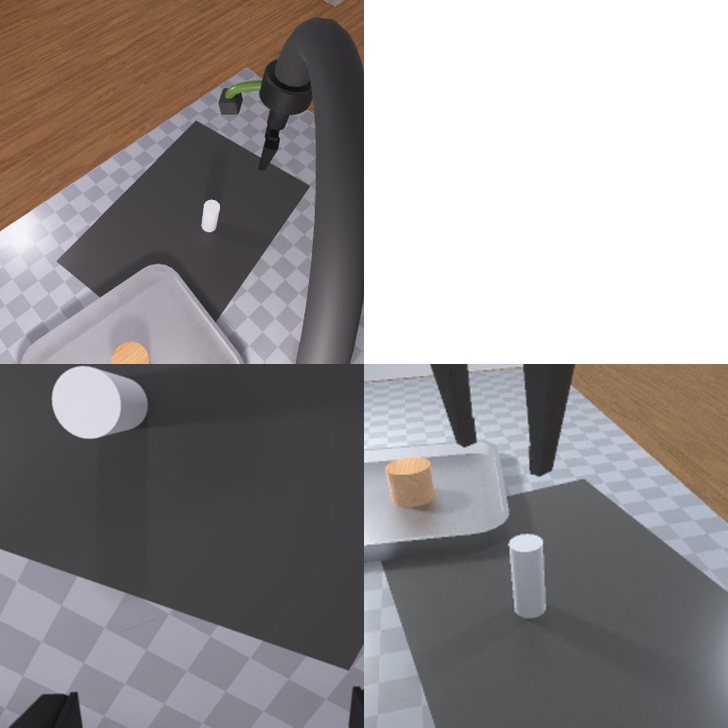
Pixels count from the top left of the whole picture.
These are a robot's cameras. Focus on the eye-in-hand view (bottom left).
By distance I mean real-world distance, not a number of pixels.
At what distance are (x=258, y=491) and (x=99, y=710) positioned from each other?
203 mm

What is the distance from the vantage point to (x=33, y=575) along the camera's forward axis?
302mm

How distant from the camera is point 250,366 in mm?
249

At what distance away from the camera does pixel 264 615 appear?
296mm

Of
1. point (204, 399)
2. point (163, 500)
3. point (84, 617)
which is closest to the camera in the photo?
point (204, 399)

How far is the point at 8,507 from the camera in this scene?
288 mm

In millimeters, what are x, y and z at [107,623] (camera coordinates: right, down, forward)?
(-51, 54, 308)

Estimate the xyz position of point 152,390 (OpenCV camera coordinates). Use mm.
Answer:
(-17, -92, 258)

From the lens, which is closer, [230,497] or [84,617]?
[230,497]

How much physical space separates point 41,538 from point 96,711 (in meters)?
0.14

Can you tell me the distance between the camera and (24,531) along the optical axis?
292 mm

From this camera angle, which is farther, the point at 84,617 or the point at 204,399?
the point at 84,617

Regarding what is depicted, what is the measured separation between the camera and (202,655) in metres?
0.31

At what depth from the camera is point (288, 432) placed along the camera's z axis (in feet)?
0.85

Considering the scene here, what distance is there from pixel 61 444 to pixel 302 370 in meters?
0.15

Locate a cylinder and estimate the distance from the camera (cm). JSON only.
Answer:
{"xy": [98, 403], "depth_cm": 19.2}

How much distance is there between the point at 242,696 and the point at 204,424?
7.70 inches

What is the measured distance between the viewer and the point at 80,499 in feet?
0.93
